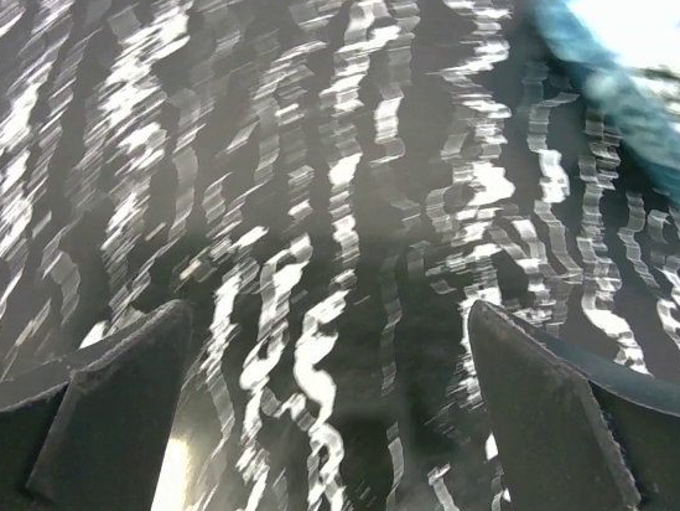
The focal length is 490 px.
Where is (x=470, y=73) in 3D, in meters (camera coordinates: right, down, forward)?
(0.123, -0.172, 0.456)

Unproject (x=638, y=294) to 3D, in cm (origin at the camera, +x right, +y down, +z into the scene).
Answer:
(22.6, 3.0, 36.8)

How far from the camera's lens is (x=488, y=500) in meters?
0.32

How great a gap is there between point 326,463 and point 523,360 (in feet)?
0.84

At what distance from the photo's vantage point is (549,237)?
38.9 centimetres

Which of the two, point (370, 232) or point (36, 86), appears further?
point (36, 86)

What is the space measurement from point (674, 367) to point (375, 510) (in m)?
0.23

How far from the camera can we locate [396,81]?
0.46 metres

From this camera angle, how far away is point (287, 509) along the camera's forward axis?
322 millimetres

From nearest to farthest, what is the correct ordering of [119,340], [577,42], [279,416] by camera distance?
[119,340], [279,416], [577,42]

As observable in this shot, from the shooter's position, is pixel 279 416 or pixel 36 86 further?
pixel 36 86

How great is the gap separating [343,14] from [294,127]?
0.15 metres

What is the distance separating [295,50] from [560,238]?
0.998 ft

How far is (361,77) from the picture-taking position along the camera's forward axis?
0.46 metres

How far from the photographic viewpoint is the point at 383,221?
400 millimetres

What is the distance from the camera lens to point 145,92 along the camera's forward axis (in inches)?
18.28

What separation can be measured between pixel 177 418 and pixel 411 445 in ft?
0.55

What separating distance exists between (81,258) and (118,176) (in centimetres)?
8.1

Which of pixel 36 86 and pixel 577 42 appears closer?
pixel 577 42

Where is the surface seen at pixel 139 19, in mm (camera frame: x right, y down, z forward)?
(-212, -250, 504)

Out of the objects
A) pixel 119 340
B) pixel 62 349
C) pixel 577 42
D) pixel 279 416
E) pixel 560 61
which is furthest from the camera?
pixel 560 61

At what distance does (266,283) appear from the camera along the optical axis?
1.258ft

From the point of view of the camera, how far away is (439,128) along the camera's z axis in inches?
17.08
